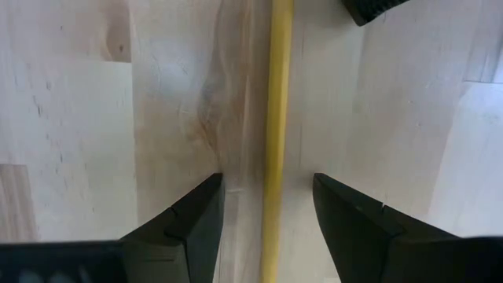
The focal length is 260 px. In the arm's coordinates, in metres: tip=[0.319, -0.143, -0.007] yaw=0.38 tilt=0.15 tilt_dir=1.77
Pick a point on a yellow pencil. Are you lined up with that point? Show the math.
Yellow pencil: pixel (277, 93)
Where the gripper would land: (275, 183)
Error right in the picture ~ -0.001 m
Error up in the picture ~ 0.037 m
Picture right, in the arm's axes = (cos(yaw), sin(yaw)) = (cos(0.38), sin(0.38)) = (0.929, 0.371)
Picture up, in the arm's axes = (-sin(yaw), cos(yaw)) = (-0.371, 0.929)
Move = error right * picture right + error up * picture up = -0.001 * (0.929, 0.371) + 0.037 * (-0.371, 0.929) = (-0.015, 0.034) m
Goal = tip + move = (0.319, -0.143) + (-0.015, 0.034) = (0.304, -0.109) m
Distance to move = sqrt((-0.015)**2 + 0.034**2) = 0.037 m
Lined up (within 0.02 m)? 0.037 >= 0.02, so no
